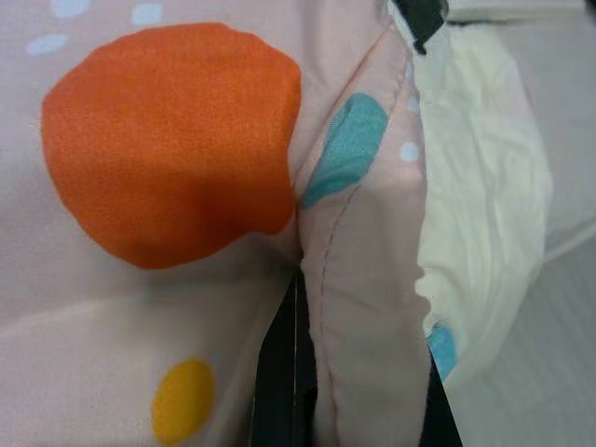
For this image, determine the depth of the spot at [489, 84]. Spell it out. Forty centimetres
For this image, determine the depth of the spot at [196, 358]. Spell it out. Eight centimetres
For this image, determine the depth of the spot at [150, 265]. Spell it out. Eight centimetres
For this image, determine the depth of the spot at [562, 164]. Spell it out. Forty-one centimetres
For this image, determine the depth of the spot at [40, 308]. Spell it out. Eight centimetres
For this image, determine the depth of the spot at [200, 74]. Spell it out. Eight centimetres
